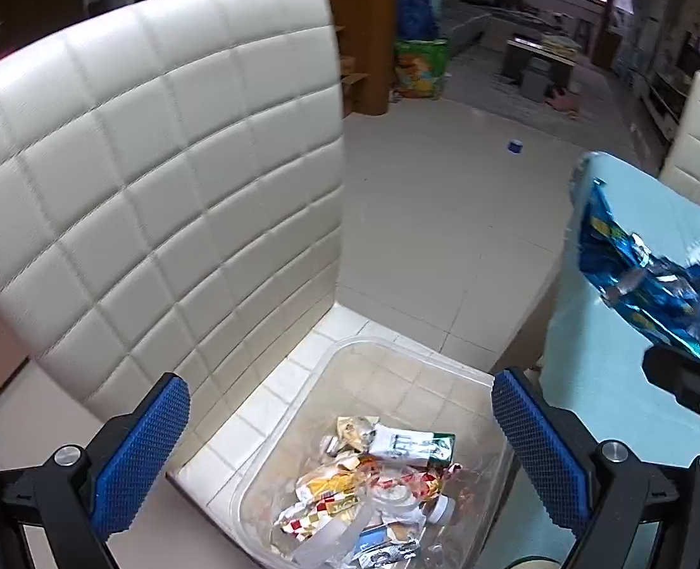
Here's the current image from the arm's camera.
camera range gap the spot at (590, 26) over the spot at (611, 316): 351.9 cm.
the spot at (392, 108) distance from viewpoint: 221.9 cm.
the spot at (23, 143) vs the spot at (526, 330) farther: The spot at (526, 330).
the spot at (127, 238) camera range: 25.7 cm.
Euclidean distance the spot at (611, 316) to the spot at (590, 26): 599.9 cm.
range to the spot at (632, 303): 12.5 cm.
